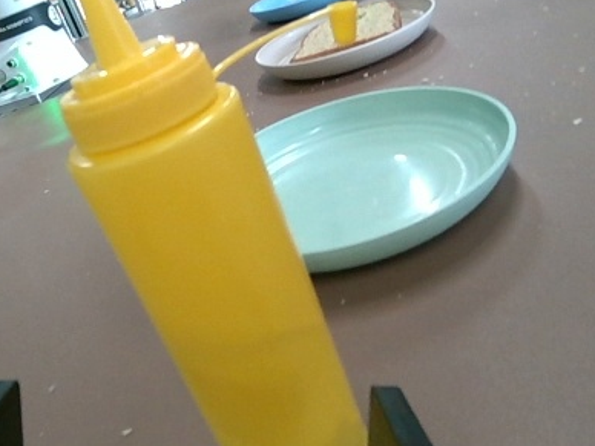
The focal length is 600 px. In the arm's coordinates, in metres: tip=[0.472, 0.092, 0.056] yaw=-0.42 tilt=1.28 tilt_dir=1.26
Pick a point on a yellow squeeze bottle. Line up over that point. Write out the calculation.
Yellow squeeze bottle: pixel (200, 272)
Going straight down, the gripper lands at: (200, 397)
Offset right in the image ≈ 0.016 m
Offset up in the image ≈ -0.002 m
Image right, in the arm's axes = (cos(yaw), sin(yaw)) = (cos(-0.42), sin(-0.42)) = (0.913, -0.408)
Image up, in the arm's axes = (-sin(yaw), cos(yaw)) = (0.408, 0.913)
Move = offset right × image right + offset up × image up = 0.016 × (0.913, -0.408) + (-0.002) × (0.408, 0.913) = (0.014, -0.008) m
New position = tip + move = (0.472, 0.092) + (0.014, -0.008) = (0.486, 0.084) m
Length of the move = √(0.014² + (-0.008)²) = 0.016 m
Already lined up (within 0.02 m)? 0.016 < 0.02, so yes
